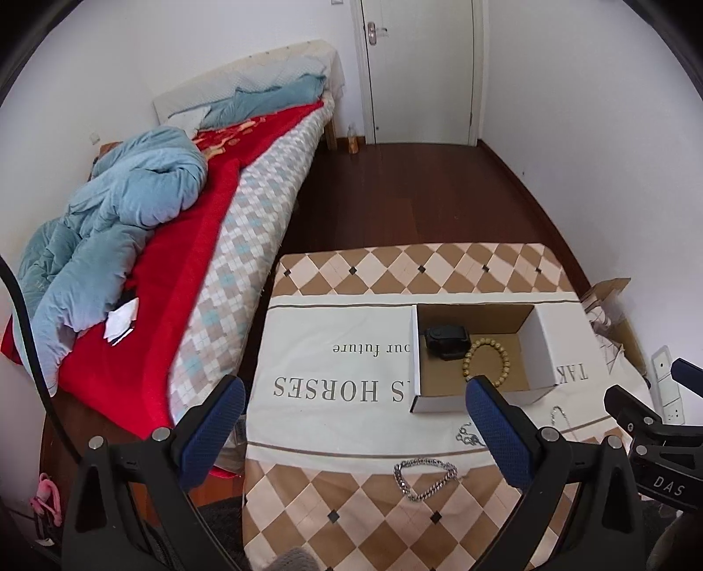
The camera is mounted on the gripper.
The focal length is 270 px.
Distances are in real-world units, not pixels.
- the spot at (398, 413) ↔ the spot at (277, 450) distance: 16.3 cm
- the spot at (414, 162) z distance from camera: 165.9 cm
- distance from camera to the spot at (422, 478): 26.1 cm
- the spot at (398, 413) depth (from camera): 31.7 cm
- depth of the spot at (261, 444): 30.2 cm
- shallower of the spot at (309, 135) and the spot at (277, 450): The spot at (277, 450)
- the spot at (487, 205) camera distance: 130.6 cm
